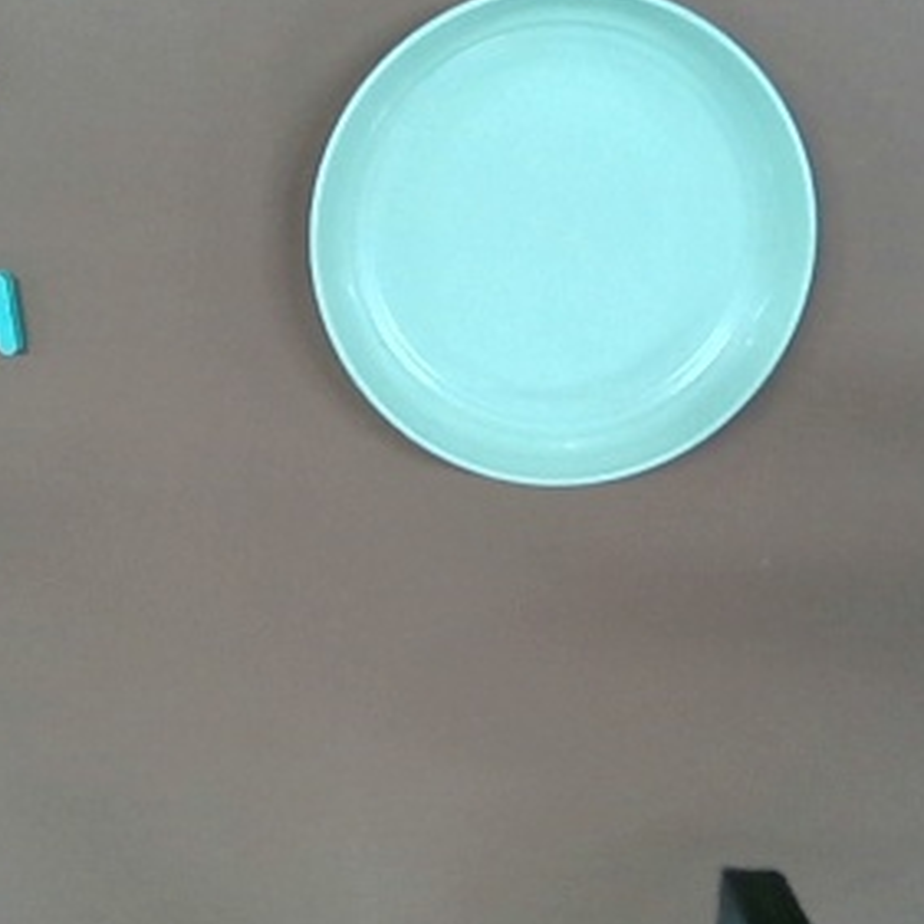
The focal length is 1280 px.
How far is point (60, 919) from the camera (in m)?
0.634
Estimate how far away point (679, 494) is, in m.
0.558
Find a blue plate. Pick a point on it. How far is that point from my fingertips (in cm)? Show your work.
Where the fingertips would meet: at (355, 896), depth: about 16.4 cm
Blue plate: at (567, 212), depth: about 51.8 cm
Forward = object depth - fingertip depth = 51.8 - 16.4 = 35.4 cm
Right of the fingertips: about 6.3 cm
Down from the fingertips: about -14.9 cm
Straight-line distance = sqrt(forward^2 + right^2 + down^2) = sqrt(35.4^2 + 6.3^2 + (-14.9)^2) = 38.9 cm
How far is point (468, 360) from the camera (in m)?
0.536
